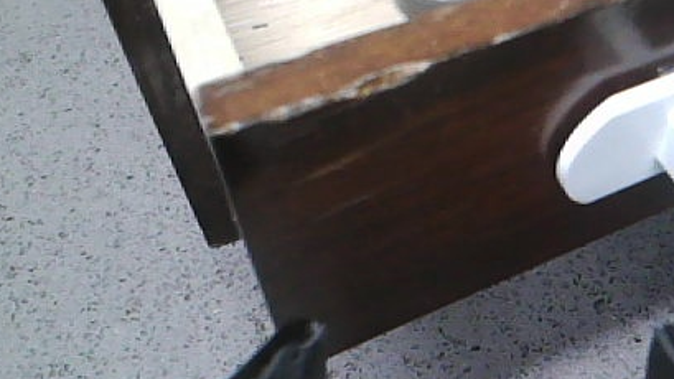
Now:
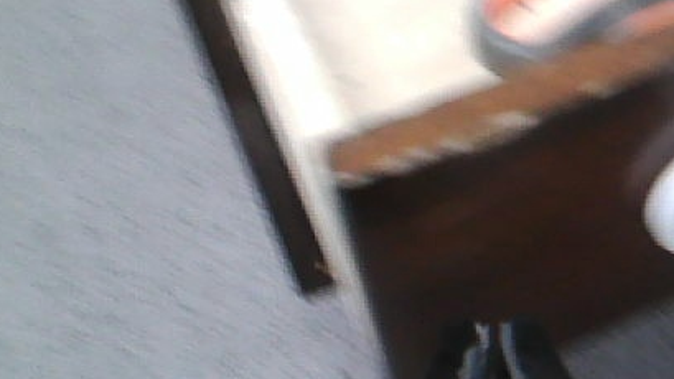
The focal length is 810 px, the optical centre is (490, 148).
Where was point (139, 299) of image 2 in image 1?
[38, 247]
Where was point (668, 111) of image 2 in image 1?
[578, 59]
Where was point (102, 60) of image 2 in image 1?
out of view
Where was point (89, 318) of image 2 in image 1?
out of view
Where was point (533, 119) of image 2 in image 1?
[435, 60]
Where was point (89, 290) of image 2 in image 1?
out of view
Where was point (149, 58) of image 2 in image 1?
out of view
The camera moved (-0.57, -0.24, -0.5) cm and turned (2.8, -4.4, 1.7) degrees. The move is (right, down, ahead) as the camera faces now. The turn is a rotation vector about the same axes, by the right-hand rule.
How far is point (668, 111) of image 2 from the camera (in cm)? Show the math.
Match in image 1: (578, 59)
Lens distortion: small
Corrected for the turn = (578, 59) rotated by (-2.8, 4.4, -1.7) degrees = (639, 95)
Disparity in x = 639 - 668 = -29 px
Pixels from centre = 639 - 490 = 149 px
Depth = (focal length * move right - pixels from centre * move ahead) / disparity = (810 * (-0.57) - 149 * (-0.5)) / (-29) = (-461.7 - (-74.5)) / (-29) = -387.2 / (-29) = 13.4 cm
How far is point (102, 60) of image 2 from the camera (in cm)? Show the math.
Match in image 1: out of view, so can't triangulate
Depth ≈ 42.3 cm
